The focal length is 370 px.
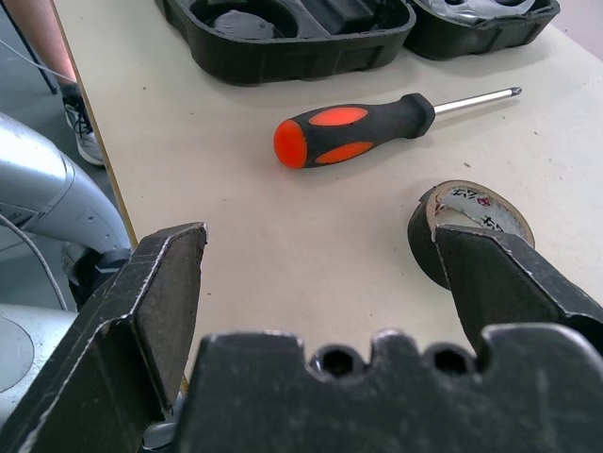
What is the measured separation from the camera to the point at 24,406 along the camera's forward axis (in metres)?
0.049

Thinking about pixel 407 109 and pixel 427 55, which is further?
pixel 427 55

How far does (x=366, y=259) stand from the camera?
0.571ft

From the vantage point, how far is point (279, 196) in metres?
0.184

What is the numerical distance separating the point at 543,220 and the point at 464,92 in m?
0.110

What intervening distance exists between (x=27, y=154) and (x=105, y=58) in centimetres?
19.3

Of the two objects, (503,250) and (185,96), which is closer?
(503,250)

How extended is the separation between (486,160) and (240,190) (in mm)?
156

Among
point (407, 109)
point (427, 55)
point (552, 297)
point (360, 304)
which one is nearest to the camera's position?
point (552, 297)

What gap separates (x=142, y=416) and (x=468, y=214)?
0.581 ft

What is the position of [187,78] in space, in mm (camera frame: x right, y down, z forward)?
(-63, -83, 216)

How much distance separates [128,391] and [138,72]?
0.198 meters

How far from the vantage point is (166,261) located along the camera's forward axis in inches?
2.85

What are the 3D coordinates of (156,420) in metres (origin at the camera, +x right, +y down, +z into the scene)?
(-0.025, 0.036, 0.067)

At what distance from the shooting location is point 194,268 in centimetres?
9.4

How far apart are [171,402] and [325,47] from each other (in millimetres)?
195

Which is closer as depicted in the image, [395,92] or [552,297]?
[552,297]

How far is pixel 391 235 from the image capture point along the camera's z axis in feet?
0.607

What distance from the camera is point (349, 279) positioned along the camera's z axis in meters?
0.166

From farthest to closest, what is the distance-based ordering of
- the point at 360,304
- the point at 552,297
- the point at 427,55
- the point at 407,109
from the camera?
1. the point at 427,55
2. the point at 407,109
3. the point at 360,304
4. the point at 552,297

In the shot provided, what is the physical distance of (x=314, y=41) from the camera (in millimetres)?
200

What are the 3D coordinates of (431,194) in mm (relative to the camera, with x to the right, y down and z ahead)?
(64, -13, 175)

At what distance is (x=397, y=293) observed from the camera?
0.166m
